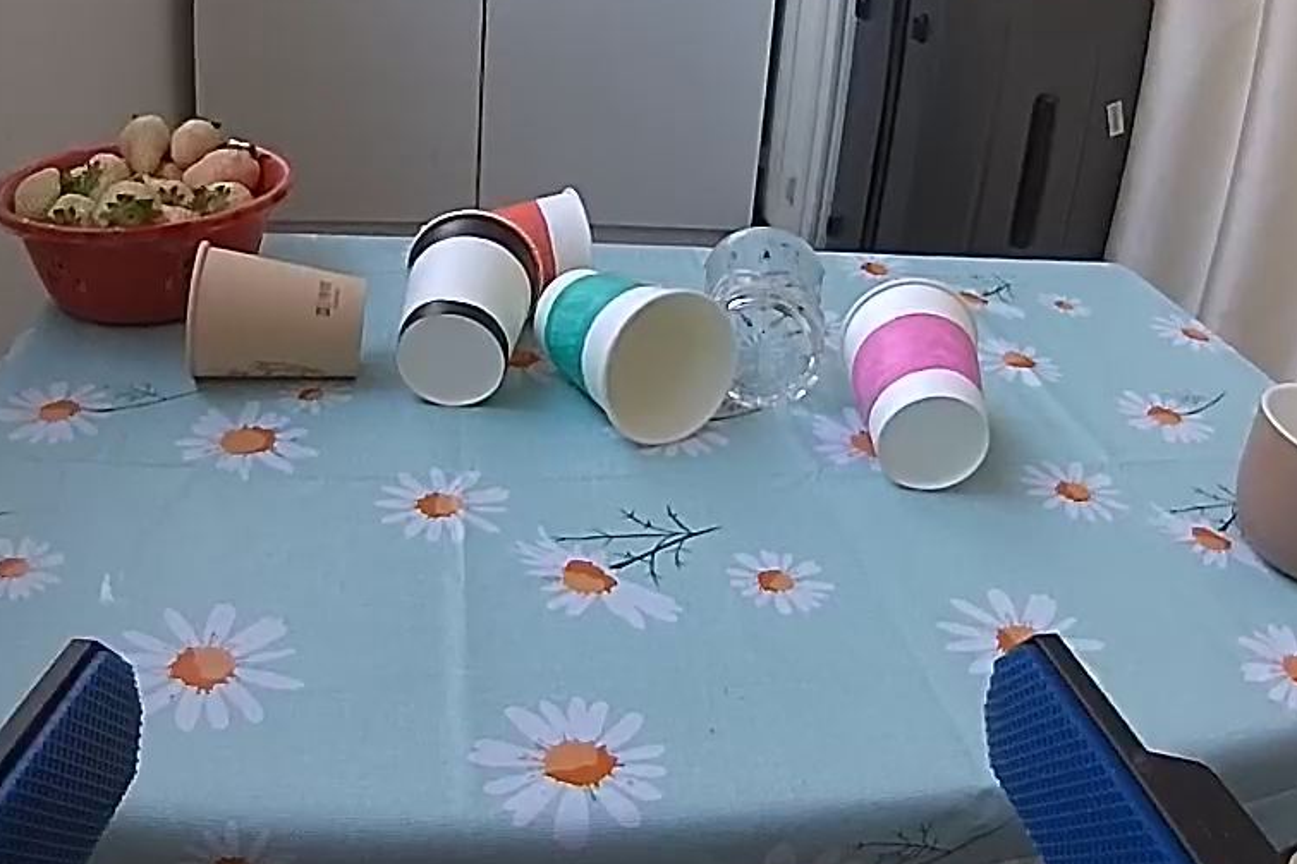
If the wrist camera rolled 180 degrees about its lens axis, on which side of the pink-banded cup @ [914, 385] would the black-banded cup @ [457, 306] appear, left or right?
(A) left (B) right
(B)
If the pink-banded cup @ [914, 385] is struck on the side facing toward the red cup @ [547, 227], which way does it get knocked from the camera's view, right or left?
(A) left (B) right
(B)
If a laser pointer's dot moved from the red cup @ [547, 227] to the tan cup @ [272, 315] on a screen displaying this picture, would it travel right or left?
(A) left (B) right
(A)
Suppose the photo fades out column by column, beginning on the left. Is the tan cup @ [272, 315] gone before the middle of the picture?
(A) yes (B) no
(A)
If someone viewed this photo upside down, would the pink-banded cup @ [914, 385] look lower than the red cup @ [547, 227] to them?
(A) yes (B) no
(B)
